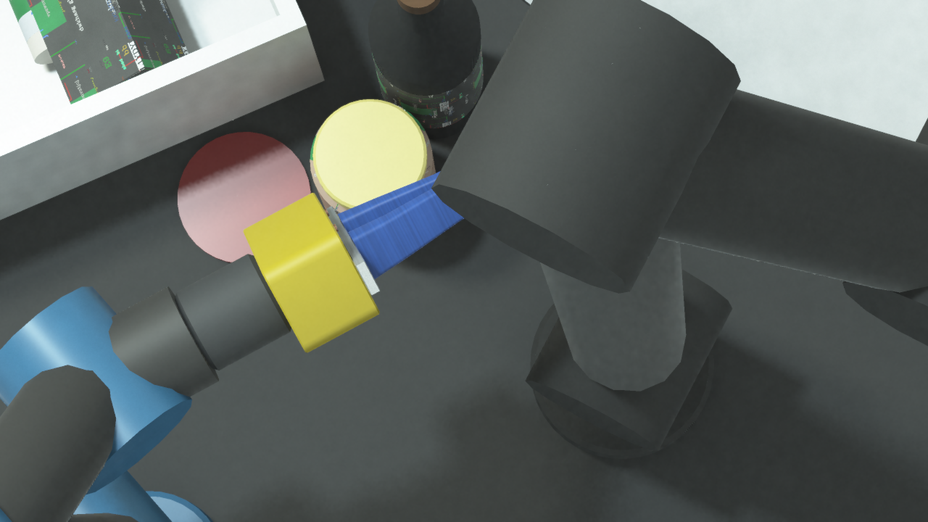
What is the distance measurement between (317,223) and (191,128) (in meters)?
0.418

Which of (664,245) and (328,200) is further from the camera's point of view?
(328,200)

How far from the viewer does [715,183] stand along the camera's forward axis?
1.175m

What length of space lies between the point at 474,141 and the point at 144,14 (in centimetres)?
75.2

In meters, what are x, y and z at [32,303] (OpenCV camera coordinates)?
(-0.319, 0.031, 1.909)

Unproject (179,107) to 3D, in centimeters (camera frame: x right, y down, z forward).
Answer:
(-20.2, -10.9, 182.9)

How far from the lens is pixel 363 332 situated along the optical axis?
1.901m

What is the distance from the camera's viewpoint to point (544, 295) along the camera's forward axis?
6.240 feet

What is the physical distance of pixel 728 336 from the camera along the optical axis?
189.5 cm

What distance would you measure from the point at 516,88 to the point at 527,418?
2.544ft

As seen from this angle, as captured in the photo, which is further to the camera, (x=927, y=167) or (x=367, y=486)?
(x=367, y=486)

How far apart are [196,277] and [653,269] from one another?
646mm

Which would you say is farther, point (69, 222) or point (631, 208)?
point (69, 222)

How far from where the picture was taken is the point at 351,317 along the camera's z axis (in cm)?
148.8

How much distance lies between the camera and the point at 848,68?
2763mm

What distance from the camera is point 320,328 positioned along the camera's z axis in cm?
148.6

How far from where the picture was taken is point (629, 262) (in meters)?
1.138

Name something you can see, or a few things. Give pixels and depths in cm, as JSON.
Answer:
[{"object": "jar", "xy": [368, 153], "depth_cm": 178.8}]
